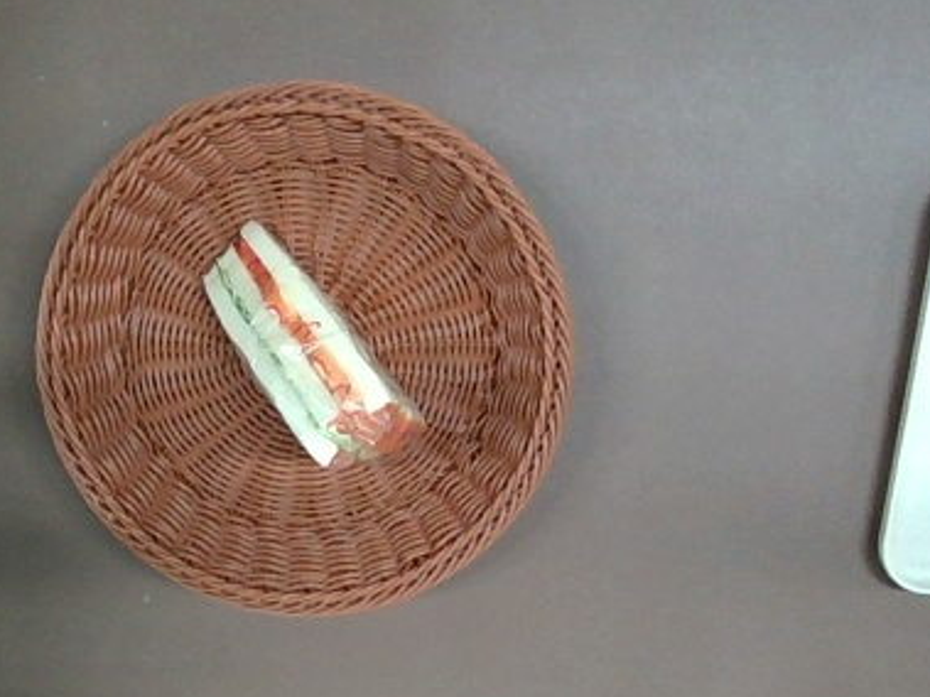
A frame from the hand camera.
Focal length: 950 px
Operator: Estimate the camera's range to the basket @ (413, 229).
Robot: From the lens, the basket @ (413, 229) is about 54.3 cm away.
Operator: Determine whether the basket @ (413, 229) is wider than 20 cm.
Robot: Yes.
